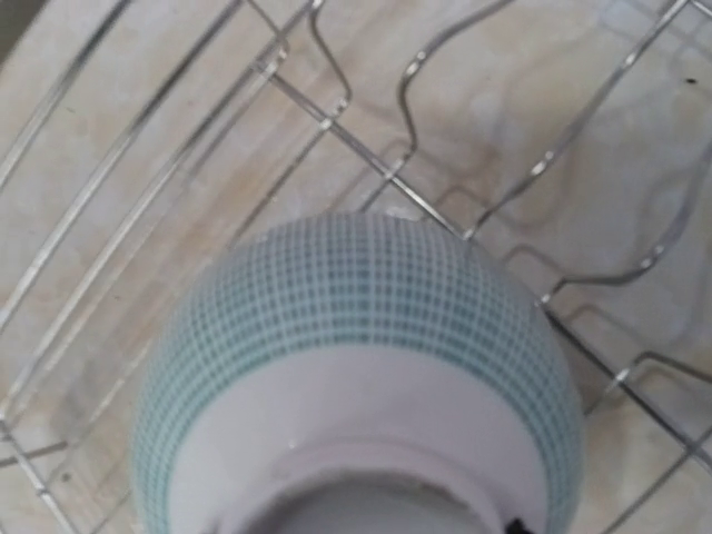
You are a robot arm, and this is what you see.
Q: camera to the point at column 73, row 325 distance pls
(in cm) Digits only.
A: 24.8
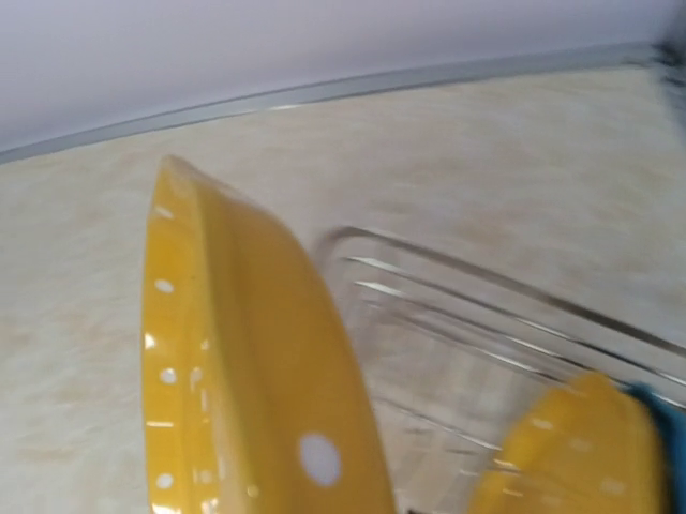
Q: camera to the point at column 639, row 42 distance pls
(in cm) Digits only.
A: 53.5
